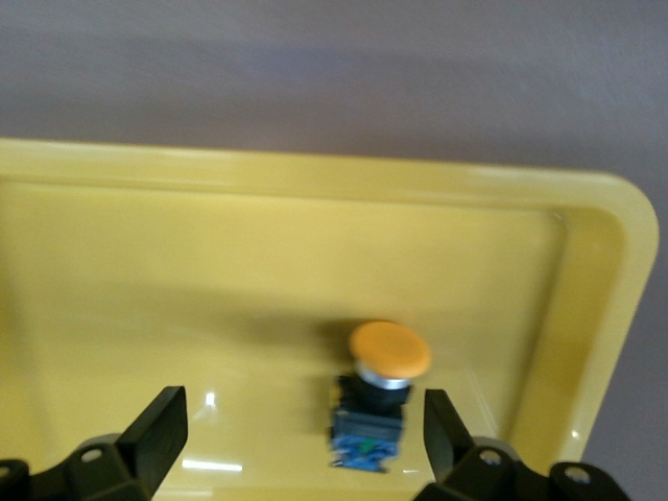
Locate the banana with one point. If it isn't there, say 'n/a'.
n/a
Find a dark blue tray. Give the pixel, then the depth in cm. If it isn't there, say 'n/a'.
n/a
